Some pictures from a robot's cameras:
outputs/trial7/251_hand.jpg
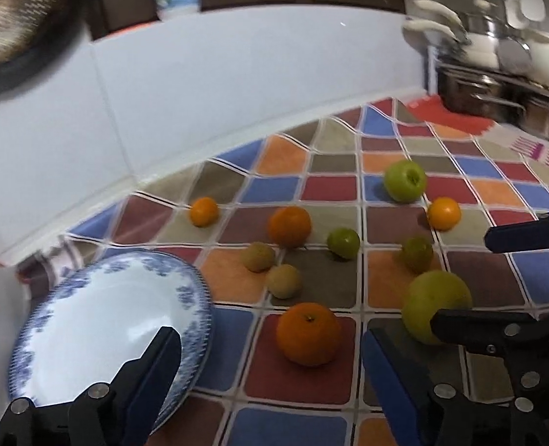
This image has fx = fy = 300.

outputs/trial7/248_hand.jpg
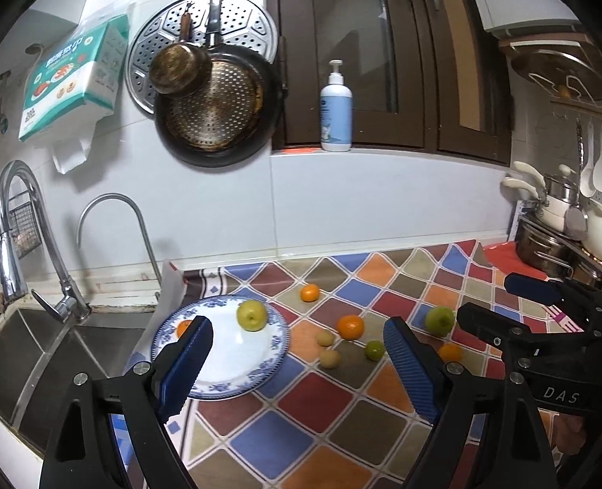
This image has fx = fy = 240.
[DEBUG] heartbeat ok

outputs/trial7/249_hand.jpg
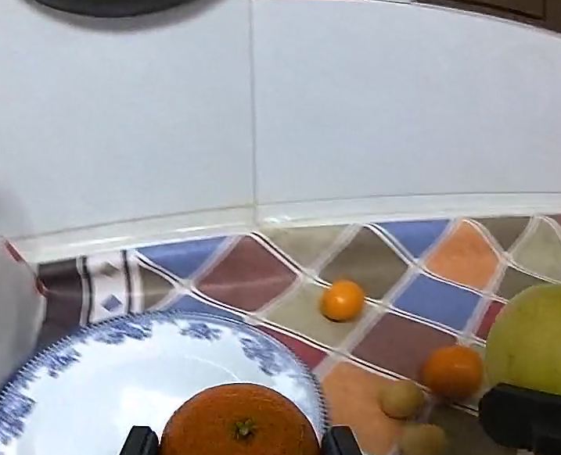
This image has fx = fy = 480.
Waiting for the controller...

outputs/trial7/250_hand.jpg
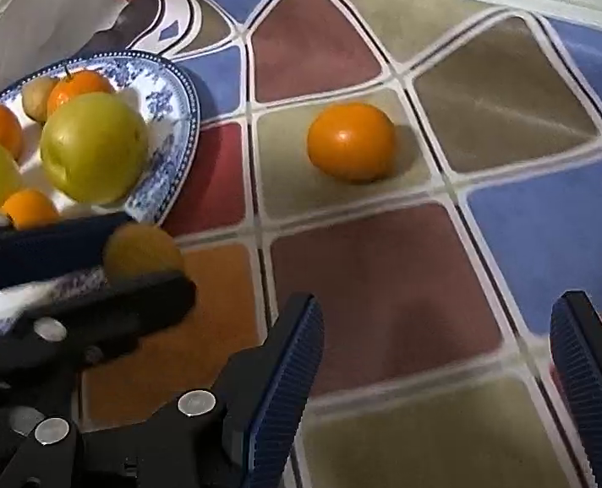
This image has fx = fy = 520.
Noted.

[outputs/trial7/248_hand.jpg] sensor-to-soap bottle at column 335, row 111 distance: 15.8 inches
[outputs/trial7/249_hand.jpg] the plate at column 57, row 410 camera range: 10.8 inches
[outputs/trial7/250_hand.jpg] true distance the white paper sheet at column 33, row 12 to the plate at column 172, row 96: 6.0 inches
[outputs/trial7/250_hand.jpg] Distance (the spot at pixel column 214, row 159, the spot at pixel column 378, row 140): 3.2 inches
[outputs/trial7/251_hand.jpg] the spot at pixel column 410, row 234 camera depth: 10.8 inches
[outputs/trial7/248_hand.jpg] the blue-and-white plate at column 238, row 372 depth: 11.2 inches
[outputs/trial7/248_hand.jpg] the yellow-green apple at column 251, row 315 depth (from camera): 13.5 inches
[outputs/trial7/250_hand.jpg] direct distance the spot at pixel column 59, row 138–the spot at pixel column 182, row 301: 4.2 inches
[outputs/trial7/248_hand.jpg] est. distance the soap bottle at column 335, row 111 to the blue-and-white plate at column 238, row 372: 18.0 inches
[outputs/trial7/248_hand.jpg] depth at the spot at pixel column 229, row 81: 12.1 inches
